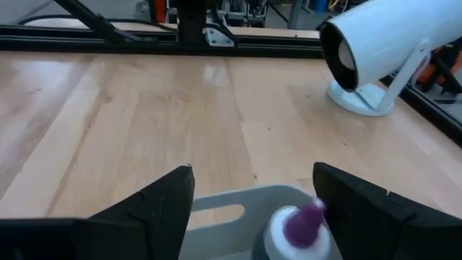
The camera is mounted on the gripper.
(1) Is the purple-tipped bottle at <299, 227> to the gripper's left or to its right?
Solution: For the purple-tipped bottle at <299, 227>, it's right.
